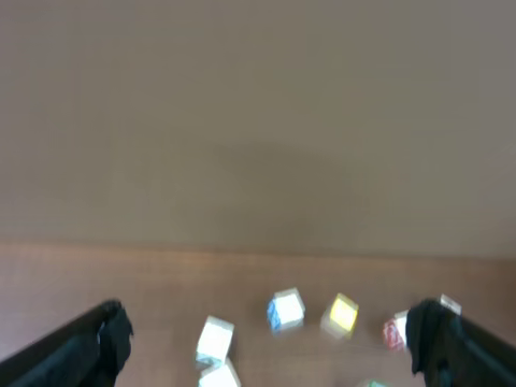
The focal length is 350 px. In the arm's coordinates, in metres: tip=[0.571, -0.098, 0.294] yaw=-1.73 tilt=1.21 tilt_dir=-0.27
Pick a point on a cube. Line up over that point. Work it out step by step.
Cube: pixel (286, 305)
Spot straight below the gripper: below the image
Gap right in the image ≈ 0.099 m
Gap up in the image ≈ 0.136 m
Image right, in the arm's axes = (cos(yaw), sin(yaw)) = (cos(-1.73), sin(-1.73)) = (-0.159, -0.987)
Image up, in the arm's axes = (-sin(yaw), cos(yaw)) = (0.987, -0.159)
Move = gap right · image right + gap up · image up = 0.099 · (-0.159, -0.987) + 0.136 · (0.987, -0.159) = (0.118, -0.119) m
New position = tip + move = (0.571, -0.098) + (0.118, -0.119) = (0.689, -0.217) m
Distance to move = √(0.118² + (-0.119)²) = 0.168 m
Lined up before moving (within 0.02 m)? 0.168 ≥ 0.02, so no
